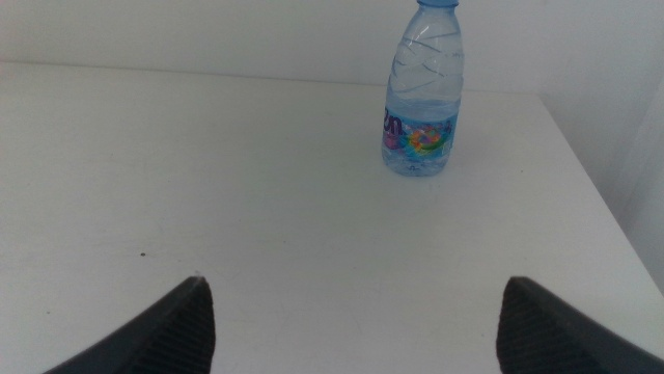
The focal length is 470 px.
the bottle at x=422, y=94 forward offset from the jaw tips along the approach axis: 296 mm
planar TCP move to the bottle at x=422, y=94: Right by 68 mm, up by 7 mm
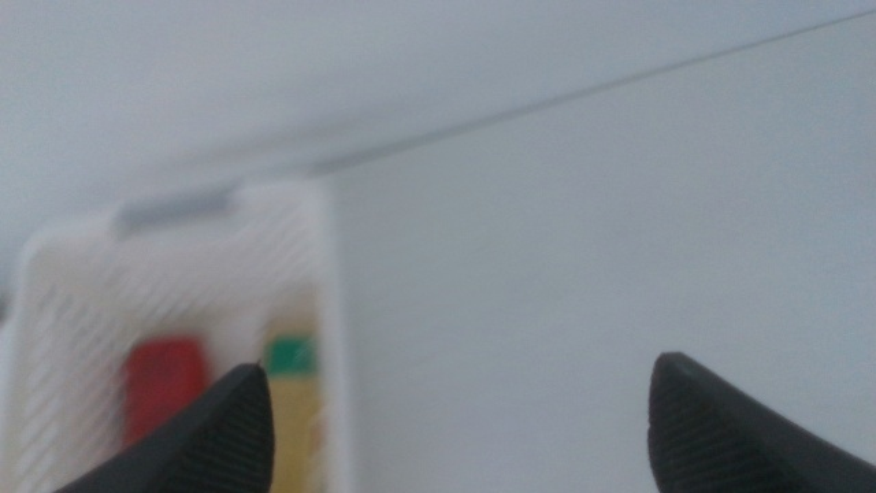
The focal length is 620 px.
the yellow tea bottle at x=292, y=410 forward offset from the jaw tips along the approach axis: 270 mm
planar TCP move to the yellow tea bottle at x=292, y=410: Left by 107 mm, down by 193 mm
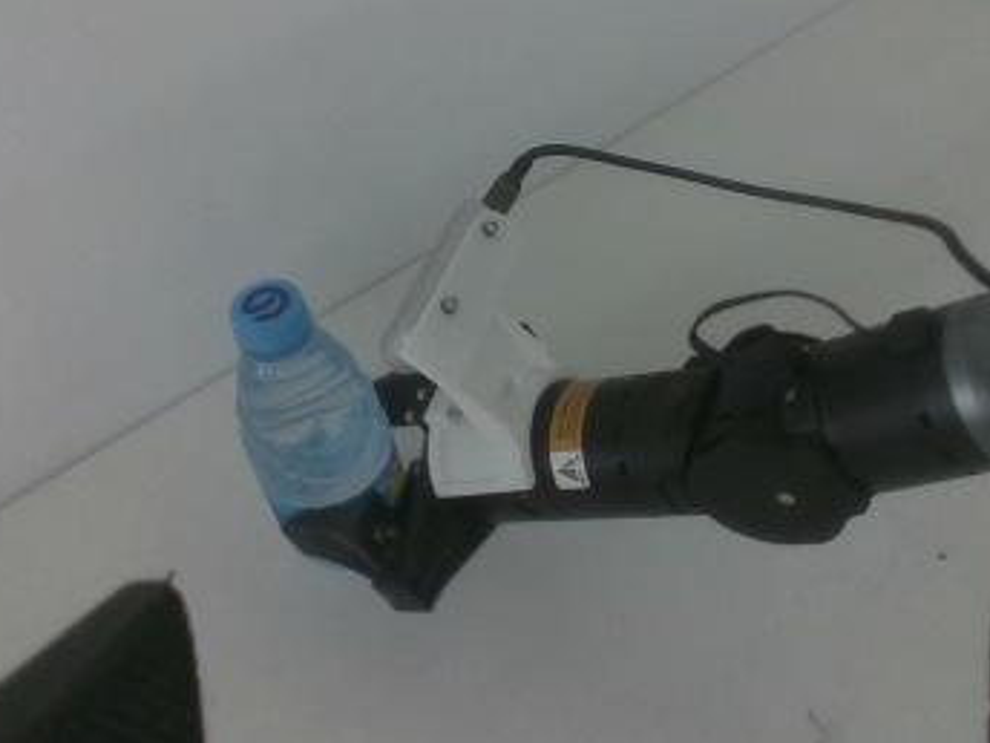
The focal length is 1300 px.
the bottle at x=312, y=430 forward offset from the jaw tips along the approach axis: 398 mm
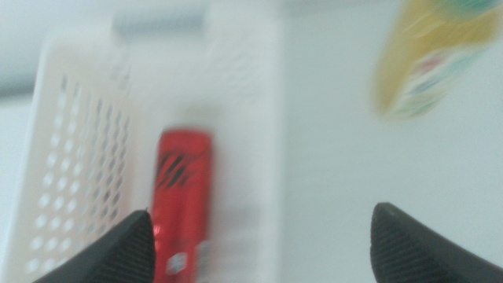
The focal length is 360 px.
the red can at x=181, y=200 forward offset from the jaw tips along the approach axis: 172 mm
